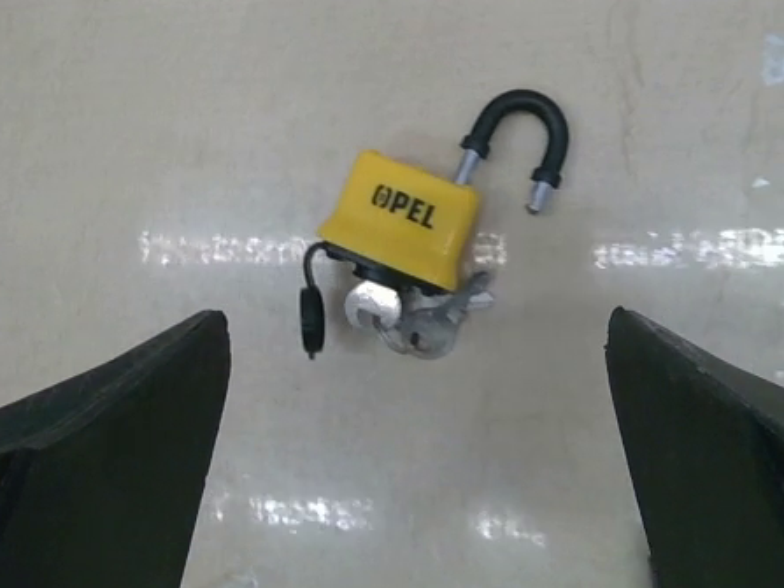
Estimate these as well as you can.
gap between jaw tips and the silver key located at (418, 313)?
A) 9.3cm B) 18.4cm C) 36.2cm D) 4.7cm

A

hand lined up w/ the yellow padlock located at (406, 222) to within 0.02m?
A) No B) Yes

A

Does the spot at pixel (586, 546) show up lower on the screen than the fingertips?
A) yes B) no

A

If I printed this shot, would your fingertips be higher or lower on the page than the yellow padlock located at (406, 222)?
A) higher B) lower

B

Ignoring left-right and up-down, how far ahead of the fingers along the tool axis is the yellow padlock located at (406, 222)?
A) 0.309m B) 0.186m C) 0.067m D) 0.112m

C

